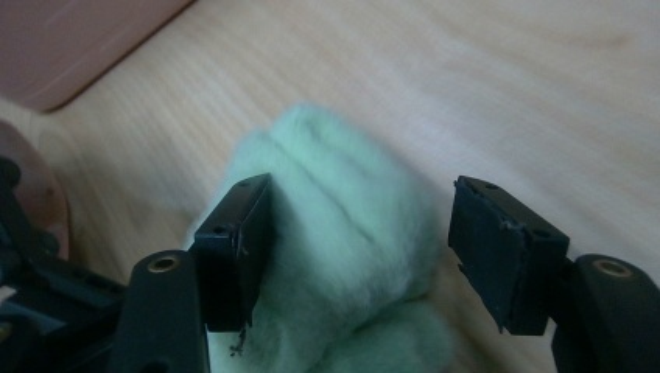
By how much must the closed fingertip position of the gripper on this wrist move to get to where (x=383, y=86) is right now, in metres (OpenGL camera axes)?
(0.015, 0.051, -0.038)

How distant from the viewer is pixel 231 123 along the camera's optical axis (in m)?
0.167

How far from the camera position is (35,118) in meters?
0.217

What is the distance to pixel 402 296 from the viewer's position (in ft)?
0.291

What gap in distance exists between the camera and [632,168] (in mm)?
110

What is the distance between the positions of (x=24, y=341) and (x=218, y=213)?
0.127 ft

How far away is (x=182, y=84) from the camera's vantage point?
7.45 inches

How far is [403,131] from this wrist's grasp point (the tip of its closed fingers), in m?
0.045

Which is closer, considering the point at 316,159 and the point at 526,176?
the point at 316,159

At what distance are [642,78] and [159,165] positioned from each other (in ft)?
0.673

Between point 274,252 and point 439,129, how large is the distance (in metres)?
0.084

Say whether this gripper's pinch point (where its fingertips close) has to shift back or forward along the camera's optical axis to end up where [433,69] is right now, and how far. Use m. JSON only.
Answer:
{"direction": "forward", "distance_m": 0.034}

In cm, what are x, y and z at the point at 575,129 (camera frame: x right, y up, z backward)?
(8.8, 2.0, -12.0)

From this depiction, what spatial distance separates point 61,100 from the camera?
0.207 m

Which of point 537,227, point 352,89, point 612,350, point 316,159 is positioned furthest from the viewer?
point 352,89

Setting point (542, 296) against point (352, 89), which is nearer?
point (542, 296)

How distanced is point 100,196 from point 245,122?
0.282 feet

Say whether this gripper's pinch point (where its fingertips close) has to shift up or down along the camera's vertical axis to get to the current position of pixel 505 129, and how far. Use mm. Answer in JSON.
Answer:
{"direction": "up", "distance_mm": 28}

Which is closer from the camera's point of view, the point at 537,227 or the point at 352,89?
the point at 537,227

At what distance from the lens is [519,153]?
0.122 meters

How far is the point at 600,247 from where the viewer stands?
10.4cm

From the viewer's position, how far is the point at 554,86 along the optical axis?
0.128 m

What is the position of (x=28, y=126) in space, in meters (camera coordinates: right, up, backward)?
(-0.193, 0.038, -0.215)

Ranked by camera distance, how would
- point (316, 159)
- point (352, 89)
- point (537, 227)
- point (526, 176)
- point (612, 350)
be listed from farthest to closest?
point (352, 89) → point (526, 176) → point (316, 159) → point (537, 227) → point (612, 350)

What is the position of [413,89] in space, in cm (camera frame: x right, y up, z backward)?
(3.6, 4.2, -14.5)

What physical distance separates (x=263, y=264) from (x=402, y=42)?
12.2cm

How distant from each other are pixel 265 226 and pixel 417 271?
0.042m
